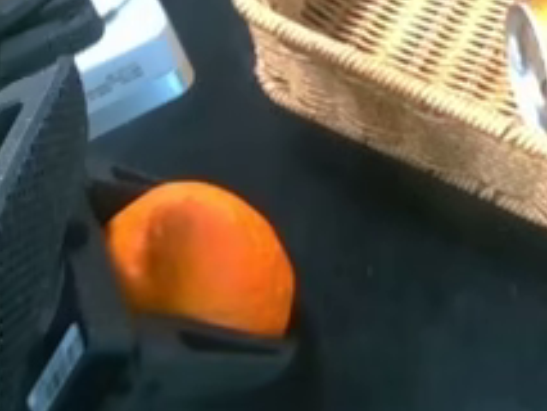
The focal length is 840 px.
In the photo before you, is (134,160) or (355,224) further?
(134,160)

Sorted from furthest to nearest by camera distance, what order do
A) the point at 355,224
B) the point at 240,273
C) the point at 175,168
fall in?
the point at 175,168
the point at 355,224
the point at 240,273

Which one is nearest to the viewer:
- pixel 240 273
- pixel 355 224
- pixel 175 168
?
pixel 240 273

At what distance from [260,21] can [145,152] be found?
0.312 feet

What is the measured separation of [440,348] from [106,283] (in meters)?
0.147

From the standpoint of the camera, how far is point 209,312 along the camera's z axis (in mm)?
287

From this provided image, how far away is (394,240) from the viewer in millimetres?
355

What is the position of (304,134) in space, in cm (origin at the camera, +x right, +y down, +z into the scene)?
(1.5, -3.3, 38.2)

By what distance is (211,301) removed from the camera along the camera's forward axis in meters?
0.288

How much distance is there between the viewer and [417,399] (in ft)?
1.078

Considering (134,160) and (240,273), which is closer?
(240,273)

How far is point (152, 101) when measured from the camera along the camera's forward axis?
0.706 feet

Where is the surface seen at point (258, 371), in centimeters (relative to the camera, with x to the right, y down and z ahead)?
(-0.5, 5.6, 29.0)

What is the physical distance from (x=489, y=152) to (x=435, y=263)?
0.177ft

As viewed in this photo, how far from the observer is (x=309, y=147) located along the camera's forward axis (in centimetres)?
37.9

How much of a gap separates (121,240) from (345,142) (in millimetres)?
126

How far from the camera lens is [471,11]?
0.392 m

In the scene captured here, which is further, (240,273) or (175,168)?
(175,168)

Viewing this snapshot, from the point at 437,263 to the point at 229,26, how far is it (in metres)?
0.159

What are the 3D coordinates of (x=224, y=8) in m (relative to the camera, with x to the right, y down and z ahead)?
(-0.024, -0.100, 0.418)

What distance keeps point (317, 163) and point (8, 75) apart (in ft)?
0.622

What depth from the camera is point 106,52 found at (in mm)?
203

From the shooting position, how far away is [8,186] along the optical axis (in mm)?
102
